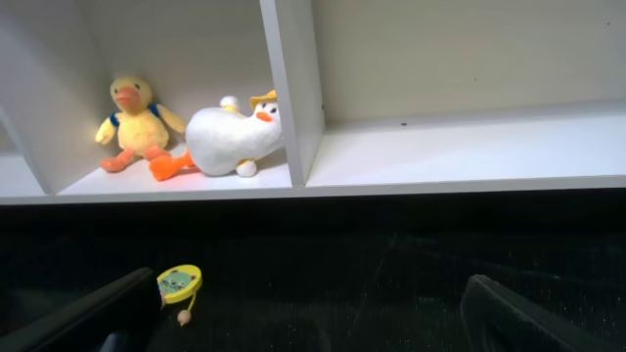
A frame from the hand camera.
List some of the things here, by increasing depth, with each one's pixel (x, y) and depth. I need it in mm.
1. white shelf: [572, 146]; 327 mm
2. yellow rattle drum: [177, 284]; 327 mm
3. white plush duck: [221, 141]; 348 mm
4. white shelf: [136, 183]; 375 mm
5. yellow plush duck: [141, 132]; 420 mm

